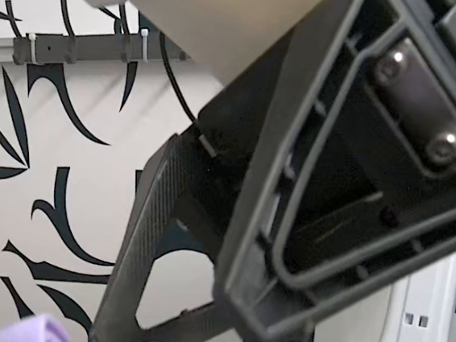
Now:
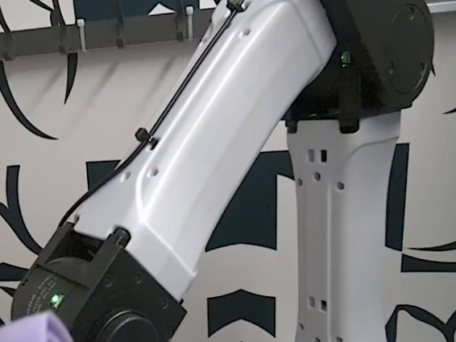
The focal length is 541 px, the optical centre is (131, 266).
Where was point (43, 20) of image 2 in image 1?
[107, 27]
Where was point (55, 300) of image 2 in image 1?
moved
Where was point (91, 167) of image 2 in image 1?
[139, 176]
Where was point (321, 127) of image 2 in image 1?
moved
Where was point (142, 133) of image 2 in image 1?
moved
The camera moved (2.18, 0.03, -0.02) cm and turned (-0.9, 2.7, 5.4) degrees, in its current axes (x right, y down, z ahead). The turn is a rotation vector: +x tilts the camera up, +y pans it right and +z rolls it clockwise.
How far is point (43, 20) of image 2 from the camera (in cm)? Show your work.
In image 1: (107, 27)
Lens distortion: small, but non-square pixels can throw off triangulation
Depth by eye: about 71.9 cm
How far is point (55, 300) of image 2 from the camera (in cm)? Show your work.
In image 1: it moved, so can't triangulate
Depth by eye: about 26.5 cm
